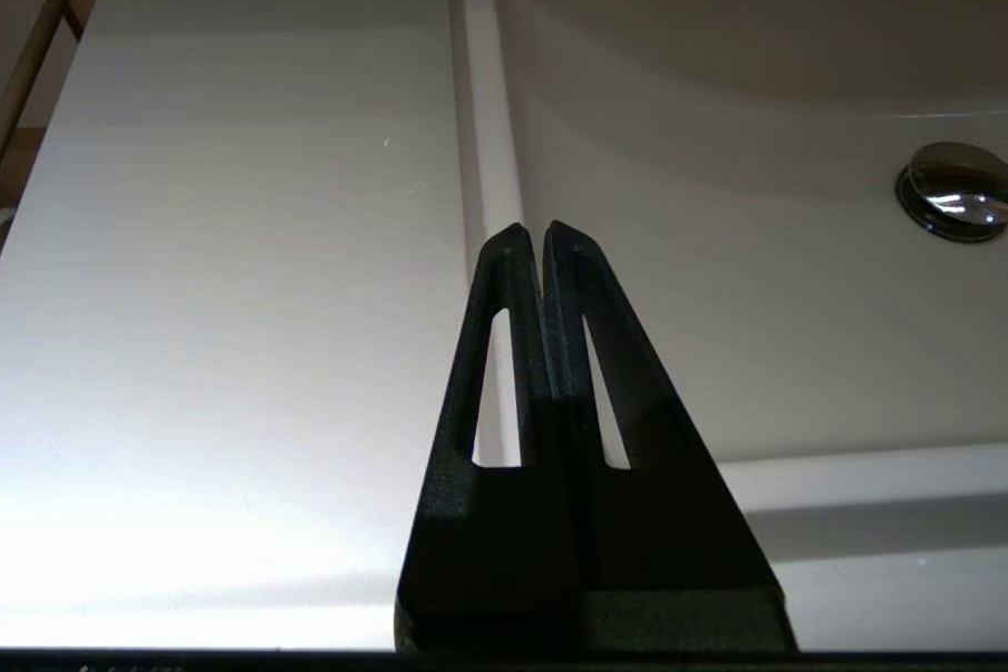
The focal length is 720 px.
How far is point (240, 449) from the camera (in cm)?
33.5
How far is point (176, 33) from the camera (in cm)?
49.8
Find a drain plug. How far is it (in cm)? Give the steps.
Pixel: (960, 190)
Opposite edges: (912, 156), (1006, 227)
Apparent size = √((1006 − 912)² + (227 − 156)²) = 118 px
Actual size ≈ 6.9 cm
Distance from the camera = focal length × actual size / apparent size = 720 × 6.9 / 118 = 42.1 cm
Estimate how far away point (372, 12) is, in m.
0.513
